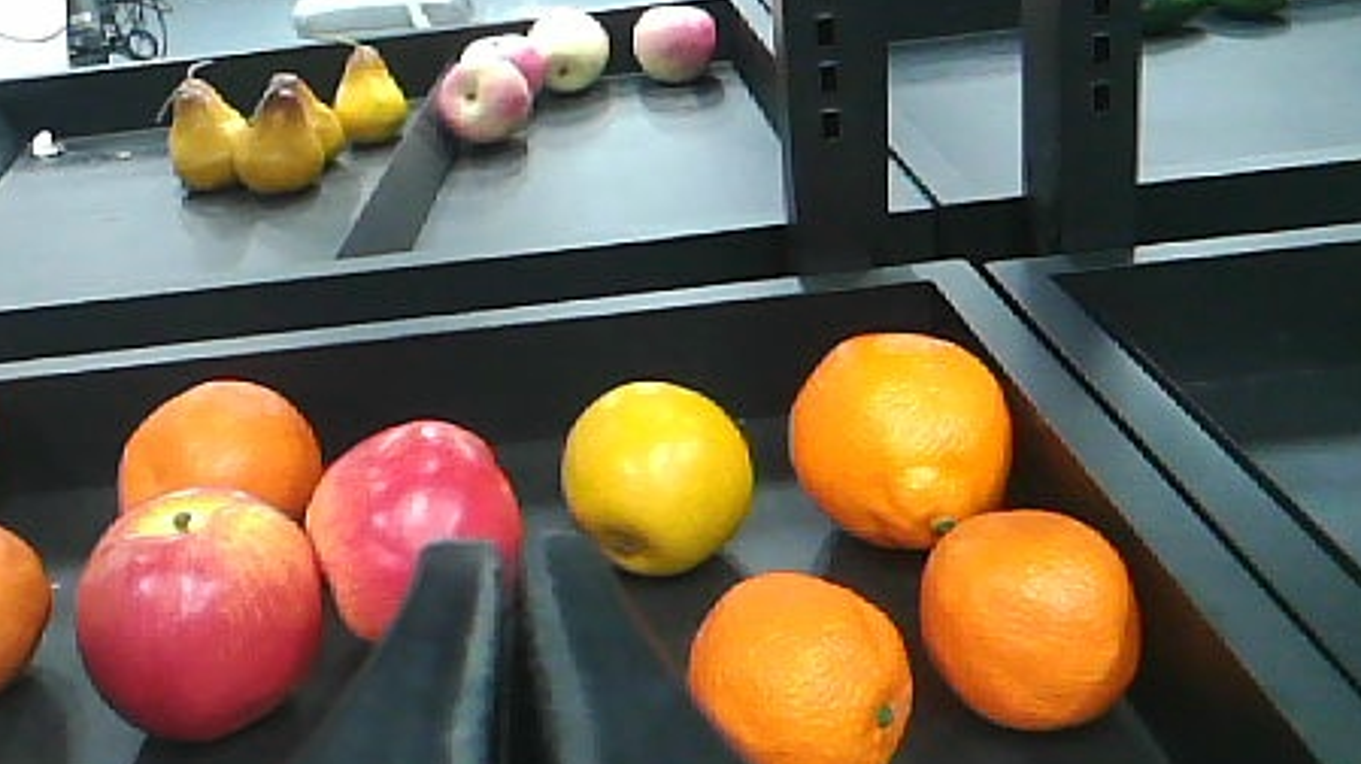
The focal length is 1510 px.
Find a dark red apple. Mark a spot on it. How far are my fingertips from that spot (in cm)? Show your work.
Where the fingertips would meet: at (508, 661), depth ≈ 12.0 cm
Dark red apple: at (419, 486), depth ≈ 59.6 cm
Ahead = object depth - fingertip depth = 59.6 - 12.0 = 47.6 cm
Right of the fingertips ≈ -3.4 cm
Down from the fingertips ≈ 5.0 cm
Distance = sqrt(ahead^2 + right^2 + down^2) = sqrt(47.6^2 + (-3.4)^2 + 5.0^2) = 48.0 cm
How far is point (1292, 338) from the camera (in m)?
0.784
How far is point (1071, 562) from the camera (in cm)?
53.4
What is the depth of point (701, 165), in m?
1.191
